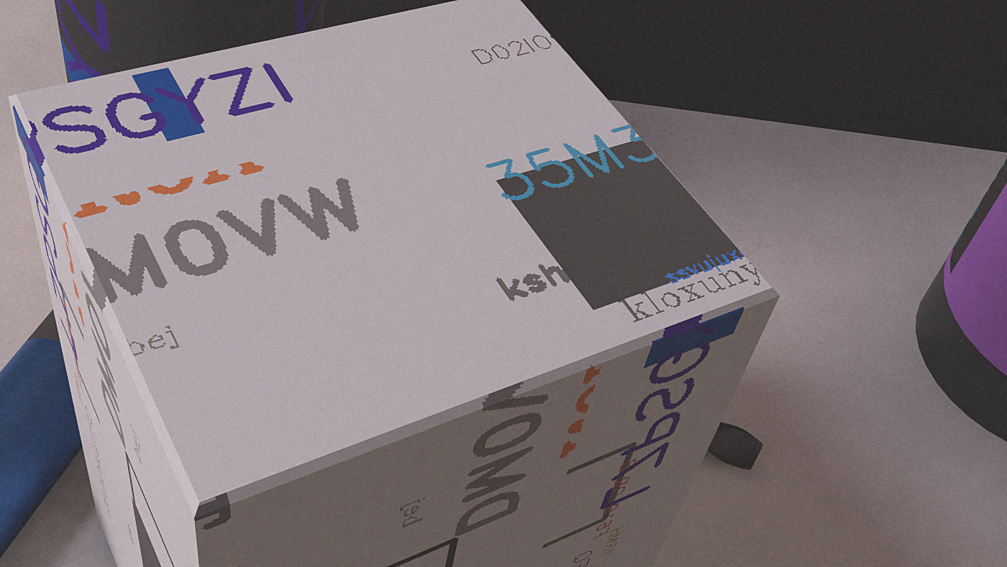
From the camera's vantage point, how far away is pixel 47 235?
14.1 centimetres

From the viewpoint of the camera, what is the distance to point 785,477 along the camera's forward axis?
0.740 ft

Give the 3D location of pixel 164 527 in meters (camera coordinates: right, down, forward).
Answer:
(-0.035, 0.025, 0.123)

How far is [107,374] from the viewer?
128mm

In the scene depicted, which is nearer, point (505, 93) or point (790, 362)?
point (505, 93)

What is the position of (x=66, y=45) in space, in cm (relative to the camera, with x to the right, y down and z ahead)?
(-7.5, -4.1, 20.5)

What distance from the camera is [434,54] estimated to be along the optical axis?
149 mm

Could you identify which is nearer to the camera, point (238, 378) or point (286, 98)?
point (238, 378)

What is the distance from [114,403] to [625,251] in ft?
0.191

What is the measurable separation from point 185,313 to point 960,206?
221 millimetres

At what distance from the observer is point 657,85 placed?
11.44 inches

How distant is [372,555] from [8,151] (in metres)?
0.168

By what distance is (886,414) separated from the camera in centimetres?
23.9

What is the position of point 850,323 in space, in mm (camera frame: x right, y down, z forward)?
(74, 9, 255)

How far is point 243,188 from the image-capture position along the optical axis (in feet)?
0.421

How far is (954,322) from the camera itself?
239 mm

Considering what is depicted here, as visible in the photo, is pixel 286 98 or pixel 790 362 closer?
pixel 286 98

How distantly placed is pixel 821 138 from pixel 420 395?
0.207 m

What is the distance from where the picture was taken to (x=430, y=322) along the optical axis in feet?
0.392

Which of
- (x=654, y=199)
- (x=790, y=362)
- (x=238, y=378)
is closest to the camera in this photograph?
(x=238, y=378)

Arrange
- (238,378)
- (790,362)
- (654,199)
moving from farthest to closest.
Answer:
1. (790,362)
2. (654,199)
3. (238,378)

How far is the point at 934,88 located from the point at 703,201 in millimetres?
66

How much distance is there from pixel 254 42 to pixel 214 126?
0.223ft
